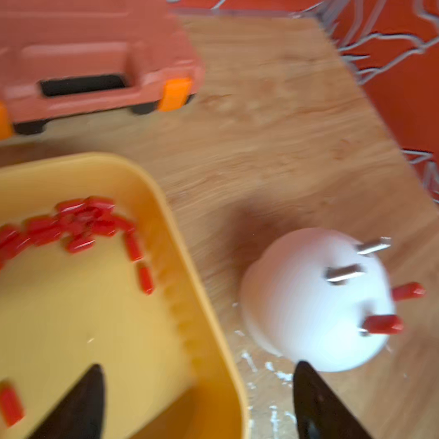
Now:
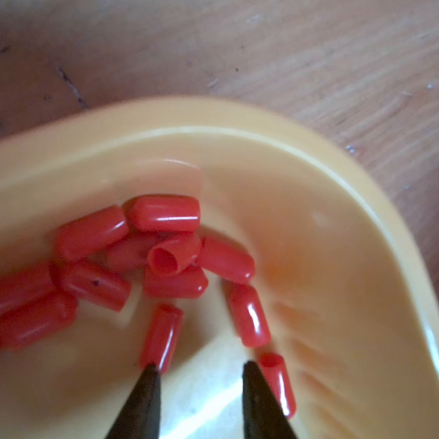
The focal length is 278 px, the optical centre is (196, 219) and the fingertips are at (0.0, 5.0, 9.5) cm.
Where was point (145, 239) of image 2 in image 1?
[92, 211]
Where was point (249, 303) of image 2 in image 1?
[133, 240]
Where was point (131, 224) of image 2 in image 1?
[87, 205]
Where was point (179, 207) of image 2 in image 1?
[106, 200]
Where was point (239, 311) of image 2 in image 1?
[129, 244]
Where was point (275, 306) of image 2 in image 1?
[145, 244]
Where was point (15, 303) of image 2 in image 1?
[40, 227]
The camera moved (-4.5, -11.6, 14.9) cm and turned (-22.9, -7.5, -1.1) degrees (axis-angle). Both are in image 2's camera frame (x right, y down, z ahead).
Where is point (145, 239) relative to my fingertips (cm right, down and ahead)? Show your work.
Same point in image 1: (92, 211)
Lens distortion: small
Without the rotation = (92, 211) rotated by (22.9, 7.5, 1.1) degrees = (126, 93)
Shift in y = 93 - 239 = -146 px
Pixels from centre = 93 - 219 = -126 px
Depth = (focal length · move down - pixels from centre · move ahead) / shift = (278 · (-11.6) - (-126) · 14.9) / (-146) = (-3224.8 - (-1877.4)) / (-146) = -1347.4 / (-146) = 9.2 cm
Right of the camera = (x - centre x) · depth / focal length = (145 - 196) · 9.2 / 278 = -1.7 cm
Down from the camera = (y - centre y) · depth / focal length = (239 - 219) · 9.2 / 278 = 0.7 cm
From the fingertips = (right, down, depth) - fingertips = (-1.7, 0.7, 9.2) - (0.0, 5.0, 9.5) = (-1.7, -4.3, -0.3) cm
Between the fingers? no
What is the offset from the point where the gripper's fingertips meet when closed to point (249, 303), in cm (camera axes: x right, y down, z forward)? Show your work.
Same point in image 1: (133, 240)
Lens distortion: small
Without the rotation = (133, 240) rotated by (22.9, 7.5, 1.1) degrees = (169, 125)
Shift in y = 125 - 303 = -178 px
Pixels from centre = 125 - 219 = -94 px
Depth = (focal length · move down - pixels from centre · move ahead) / shift = (278 · (-11.6) - (-94) · 14.9) / (-178) = (-3224.8 - (-1400.6)) / (-178) = -1824.2 / (-178) = 10.2 cm
Right of the camera ≈ 1.9 cm
Down from the camera ≈ 2.9 cm
From the fingertips = (right, down, depth) - fingertips = (1.9, 2.9, 10.2) - (0.0, 5.0, 9.5) = (1.9, -2.1, 0.7) cm
Between the fingers? no
